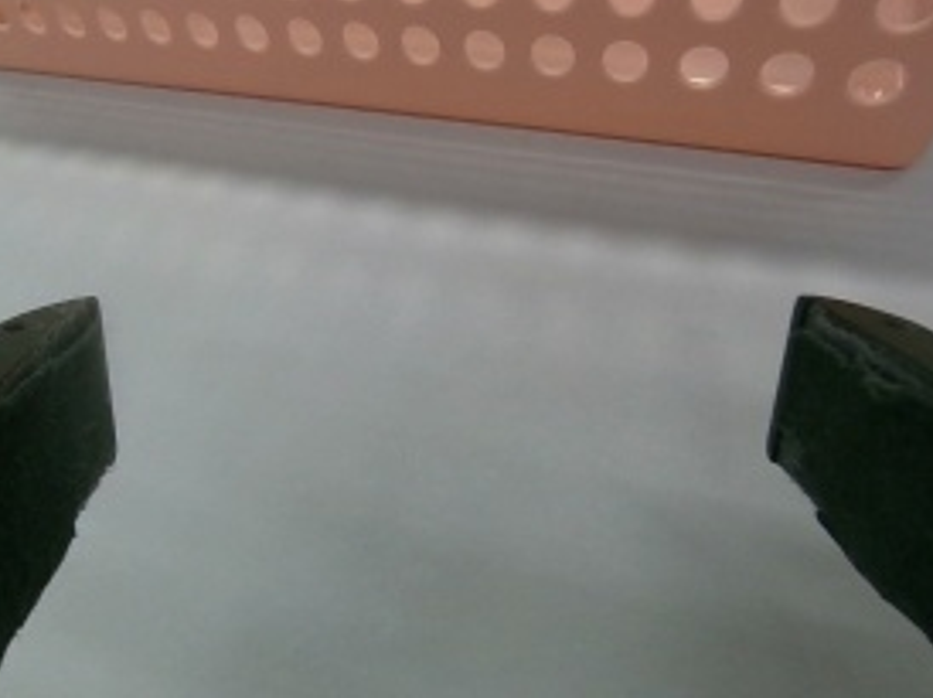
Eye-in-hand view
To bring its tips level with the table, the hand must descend 2.5cm.
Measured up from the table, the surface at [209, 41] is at 2.0cm.
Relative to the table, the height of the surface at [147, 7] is 2.9cm.
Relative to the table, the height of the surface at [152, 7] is 2.9cm.
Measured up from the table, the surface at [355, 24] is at 2.8cm.
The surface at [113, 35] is 1.9cm above the table.
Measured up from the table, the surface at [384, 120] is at 0.0cm.
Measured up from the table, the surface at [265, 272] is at 0.0cm.
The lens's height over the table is 11.5cm.
